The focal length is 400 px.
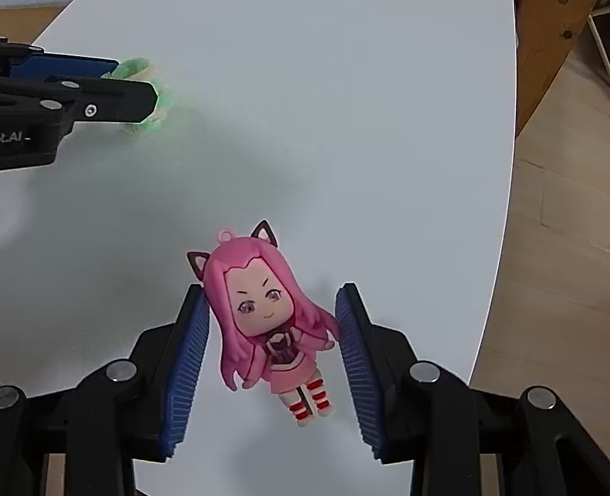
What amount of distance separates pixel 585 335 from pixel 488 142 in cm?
65.2

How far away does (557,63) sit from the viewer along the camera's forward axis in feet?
0.985

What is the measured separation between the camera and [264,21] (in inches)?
8.84

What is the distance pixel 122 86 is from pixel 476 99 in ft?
0.601

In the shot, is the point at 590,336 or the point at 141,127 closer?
the point at 141,127

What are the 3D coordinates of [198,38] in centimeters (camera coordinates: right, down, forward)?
(-6.6, -13.1, 22.2)

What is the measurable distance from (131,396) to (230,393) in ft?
0.282

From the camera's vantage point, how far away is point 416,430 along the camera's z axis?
0.235 ft

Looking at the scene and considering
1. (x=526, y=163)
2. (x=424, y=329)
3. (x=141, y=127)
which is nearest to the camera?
(x=424, y=329)

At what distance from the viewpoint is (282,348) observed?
0.369 ft

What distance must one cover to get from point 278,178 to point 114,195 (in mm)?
84

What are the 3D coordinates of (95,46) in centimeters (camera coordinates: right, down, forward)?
(-14.4, -13.6, 22.4)

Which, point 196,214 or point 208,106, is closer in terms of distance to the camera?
point 196,214

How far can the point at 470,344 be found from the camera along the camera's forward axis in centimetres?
15.9

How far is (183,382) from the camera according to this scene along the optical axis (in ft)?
0.281

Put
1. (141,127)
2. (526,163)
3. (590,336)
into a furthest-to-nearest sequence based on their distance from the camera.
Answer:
(526,163)
(590,336)
(141,127)

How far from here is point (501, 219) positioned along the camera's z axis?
0.581ft

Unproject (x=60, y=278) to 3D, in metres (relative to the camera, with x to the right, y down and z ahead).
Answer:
(-0.118, 0.018, 0.170)

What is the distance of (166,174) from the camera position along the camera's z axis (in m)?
0.188

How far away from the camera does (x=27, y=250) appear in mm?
175

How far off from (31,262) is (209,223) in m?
0.100

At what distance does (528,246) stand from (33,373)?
761 millimetres

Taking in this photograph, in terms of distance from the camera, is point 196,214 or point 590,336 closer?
point 196,214
